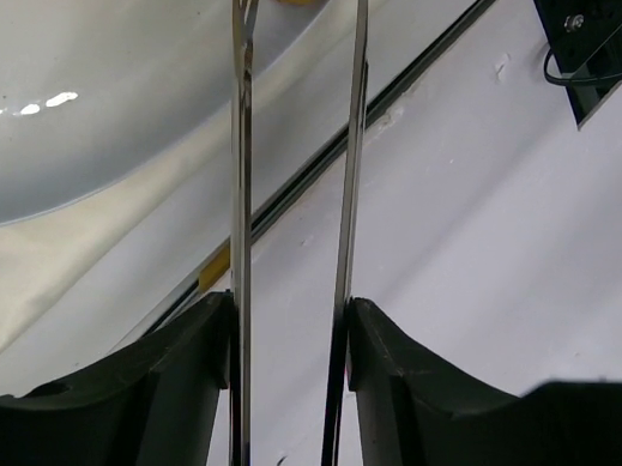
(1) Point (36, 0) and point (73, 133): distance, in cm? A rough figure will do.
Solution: ~6cm
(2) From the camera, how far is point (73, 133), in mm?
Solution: 228mm, roughly.
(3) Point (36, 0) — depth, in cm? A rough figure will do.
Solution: Looks like 21cm.
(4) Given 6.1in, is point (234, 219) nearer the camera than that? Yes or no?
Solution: no
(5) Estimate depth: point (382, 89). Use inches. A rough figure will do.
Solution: 12in, roughly.
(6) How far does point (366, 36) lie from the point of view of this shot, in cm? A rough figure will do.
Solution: Estimated at 28cm.
